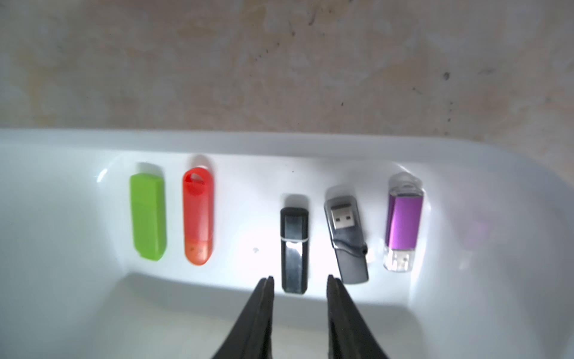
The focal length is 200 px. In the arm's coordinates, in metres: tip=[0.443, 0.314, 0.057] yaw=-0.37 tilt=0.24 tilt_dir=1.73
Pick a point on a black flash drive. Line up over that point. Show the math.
Black flash drive: at (294, 248)
Where the gripper would land: (299, 246)
Gap right in the image ≈ -0.004 m
Gap up in the image ≈ -0.001 m
Image right, in the arm's axes = (cos(yaw), sin(yaw)) = (cos(-0.37), sin(-0.37)) = (0.932, -0.362)
Image up, in the arm's axes = (-sin(yaw), cos(yaw)) = (0.362, 0.932)
Move = gap right × image right + gap up × image up = -0.004 × (0.932, -0.362) + (-0.001) × (0.362, 0.932) = (-0.004, 0.001) m
Goal = tip + move = (0.443, 0.314) + (-0.004, 0.001) = (0.439, 0.315) m
Distance to move = √((-0.004)² + 0.001²) = 0.004 m
Lined up already (within 0.02 m)? 0.004 < 0.02, so yes
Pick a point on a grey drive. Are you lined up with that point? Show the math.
Grey drive: at (348, 242)
Where the gripper would land: (299, 246)
Gap right in the image ≈ 0.030 m
Gap up in the image ≈ 0.006 m
Image right, in the arm's axes = (cos(yaw), sin(yaw)) = (cos(-0.37), sin(-0.37)) = (0.932, -0.362)
Image up, in the arm's axes = (-sin(yaw), cos(yaw)) = (0.362, 0.932)
Move = gap right × image right + gap up × image up = 0.030 × (0.932, -0.362) + 0.006 × (0.362, 0.932) = (0.030, -0.005) m
Goal = tip + move = (0.443, 0.314) + (0.030, -0.005) = (0.473, 0.309) m
Distance to move = √(0.030² + (-0.005)²) = 0.030 m
Lined up (within 0.02 m)? 0.030 ≥ 0.02, so no
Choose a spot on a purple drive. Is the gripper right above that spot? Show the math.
Purple drive: at (404, 223)
Where the gripper would land: (299, 246)
Gap right in the image ≈ 0.061 m
Gap up in the image ≈ 0.018 m
Image right, in the arm's axes = (cos(yaw), sin(yaw)) = (cos(-0.37), sin(-0.37)) = (0.932, -0.362)
Image up, in the arm's axes = (-sin(yaw), cos(yaw)) = (0.362, 0.932)
Move = gap right × image right + gap up × image up = 0.061 × (0.932, -0.362) + 0.018 × (0.362, 0.932) = (0.063, -0.005) m
Goal = tip + move = (0.443, 0.314) + (0.063, -0.005) = (0.506, 0.309) m
Distance to move = √(0.063² + (-0.005)²) = 0.063 m
Lined up (within 0.02 m)? 0.063 ≥ 0.02, so no
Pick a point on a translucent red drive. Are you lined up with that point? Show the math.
Translucent red drive: at (198, 214)
Where the gripper would land: (299, 246)
Gap right in the image ≈ -0.066 m
Gap up in the image ≈ 0.017 m
Image right, in the arm's axes = (cos(yaw), sin(yaw)) = (cos(-0.37), sin(-0.37)) = (0.932, -0.362)
Image up, in the arm's axes = (-sin(yaw), cos(yaw)) = (0.362, 0.932)
Move = gap right × image right + gap up × image up = -0.066 × (0.932, -0.362) + 0.017 × (0.362, 0.932) = (-0.055, 0.040) m
Goal = tip + move = (0.443, 0.314) + (-0.055, 0.040) = (0.388, 0.354) m
Distance to move = √((-0.055)² + 0.040²) = 0.068 m
Lined up (within 0.02 m)? 0.068 ≥ 0.02, so no
